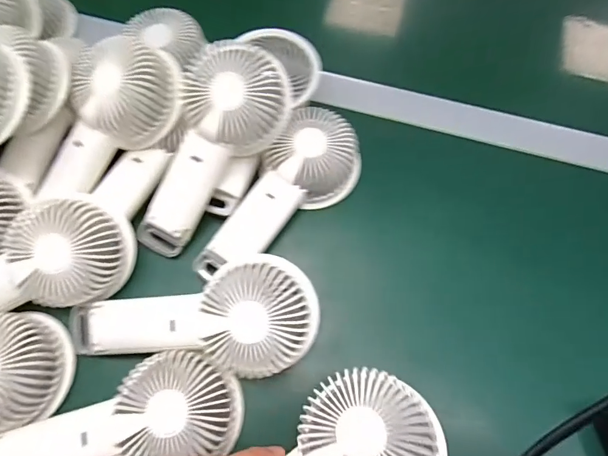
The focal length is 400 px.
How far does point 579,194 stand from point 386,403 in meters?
0.455

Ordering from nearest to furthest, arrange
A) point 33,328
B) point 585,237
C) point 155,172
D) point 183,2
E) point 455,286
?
point 33,328 < point 155,172 < point 585,237 < point 455,286 < point 183,2

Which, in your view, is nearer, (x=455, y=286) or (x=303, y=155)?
(x=303, y=155)

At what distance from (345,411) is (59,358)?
215 mm

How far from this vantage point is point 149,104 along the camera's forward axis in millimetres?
313

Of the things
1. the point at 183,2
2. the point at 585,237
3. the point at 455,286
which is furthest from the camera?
the point at 183,2

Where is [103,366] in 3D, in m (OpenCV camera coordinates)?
(-0.158, 0.109, 0.307)

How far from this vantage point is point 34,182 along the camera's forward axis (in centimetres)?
34.3

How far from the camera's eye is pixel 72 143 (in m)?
0.320

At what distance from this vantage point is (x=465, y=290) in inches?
26.80

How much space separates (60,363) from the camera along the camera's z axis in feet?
0.962

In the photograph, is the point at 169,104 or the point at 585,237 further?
the point at 585,237

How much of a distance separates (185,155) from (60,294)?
0.141 metres

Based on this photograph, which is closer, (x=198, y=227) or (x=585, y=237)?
(x=198, y=227)

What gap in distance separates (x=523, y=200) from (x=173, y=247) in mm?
505

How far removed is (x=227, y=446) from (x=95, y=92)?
28.6cm

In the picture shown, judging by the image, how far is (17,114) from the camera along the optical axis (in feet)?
0.972

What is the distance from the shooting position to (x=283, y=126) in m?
0.340

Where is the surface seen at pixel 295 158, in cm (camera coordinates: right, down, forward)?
(-0.8, -5.9, 33.9)

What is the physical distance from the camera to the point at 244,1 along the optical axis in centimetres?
111.9

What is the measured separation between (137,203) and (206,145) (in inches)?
3.14

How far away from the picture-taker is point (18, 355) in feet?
0.893

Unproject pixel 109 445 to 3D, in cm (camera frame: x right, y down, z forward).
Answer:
(-12.8, 14.3, 25.7)
